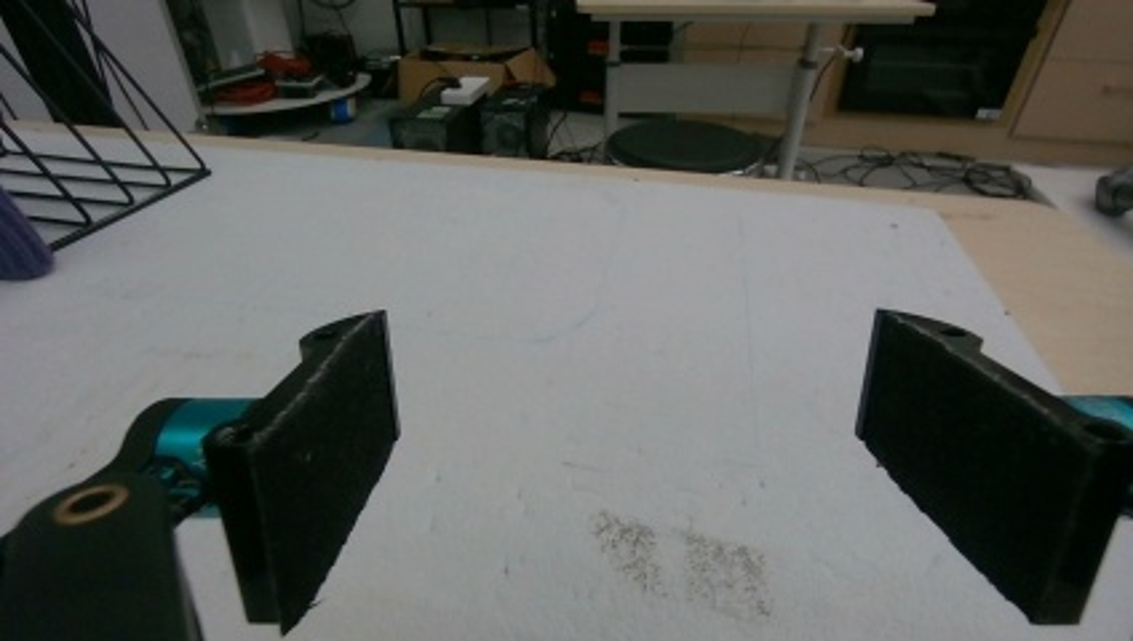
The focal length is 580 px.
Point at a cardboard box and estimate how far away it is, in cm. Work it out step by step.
Location: (450, 60)
Opposite edges: (399, 77), (539, 59)
Apparent size = sqrt((539 - 399)^2 + (77 - 59)^2) = 141 px
Actual size ≈ 63.1 cm
Depth = focal length * actual size / apparent size = 580 * 63.1 / 141 = 259.6 cm
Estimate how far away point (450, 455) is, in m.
0.204
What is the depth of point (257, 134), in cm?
258.2
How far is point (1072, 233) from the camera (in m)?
0.404
